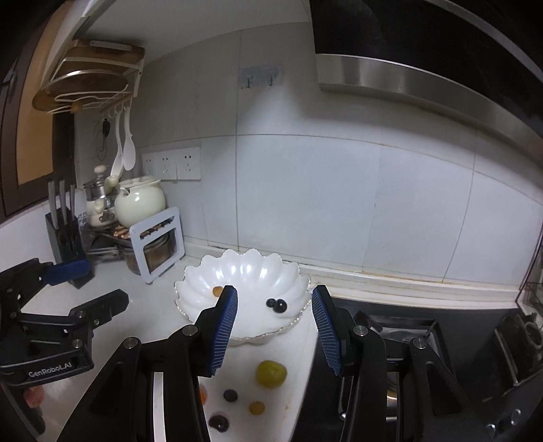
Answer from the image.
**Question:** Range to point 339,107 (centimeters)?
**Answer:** 36.8 centimeters or so.

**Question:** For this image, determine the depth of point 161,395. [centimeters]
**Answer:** Close to 22.1 centimeters.

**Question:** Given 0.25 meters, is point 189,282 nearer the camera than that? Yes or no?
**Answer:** No.

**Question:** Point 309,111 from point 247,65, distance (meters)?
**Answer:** My estimate is 0.196 meters.

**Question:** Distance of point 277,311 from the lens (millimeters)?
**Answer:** The depth is 414 millimeters.

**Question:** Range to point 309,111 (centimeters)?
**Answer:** Depth: 39.0 centimeters.

